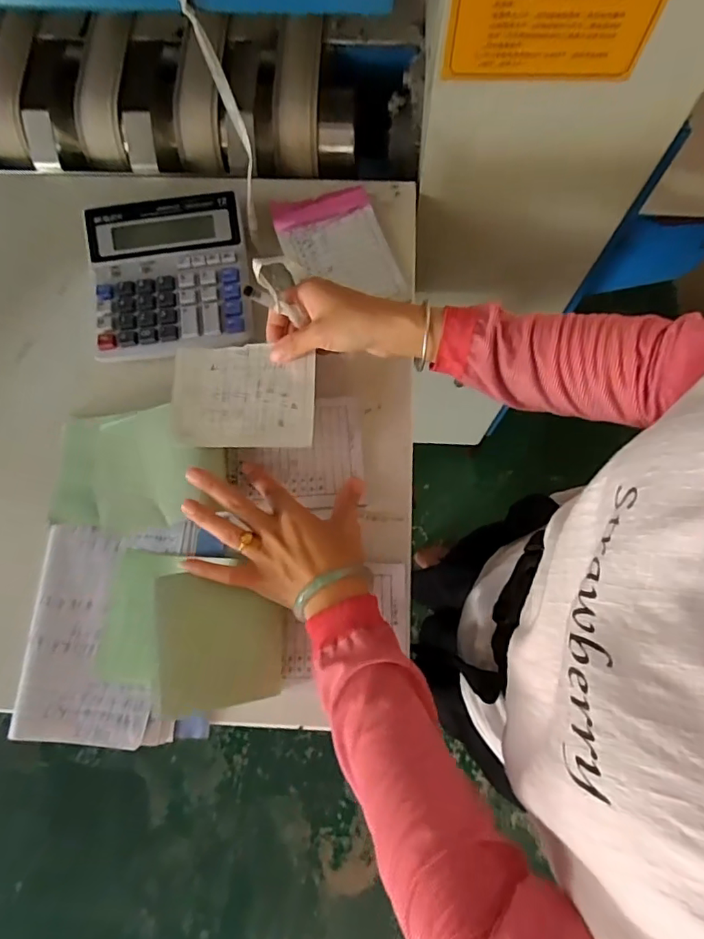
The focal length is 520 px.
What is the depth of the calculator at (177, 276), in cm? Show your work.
Endpoints: (93, 285), (249, 267)
True span ≈ 15.6 cm
Span in pixels = √((249 - 93)² + (285 - 267)²) = 157 px
Distance = focal length · true span / span in pixels = 520 · 15.6 / 157 = 51.7 cm
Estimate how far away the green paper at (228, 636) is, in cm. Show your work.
Endpoints: (185, 571), (185, 716)
True span ≈ 11.3 cm
Span in pixels = 716 - 571 = 145 px
Distance = focal length · true span / span in pixels = 520 · 11.3 / 145 = 40.5 cm
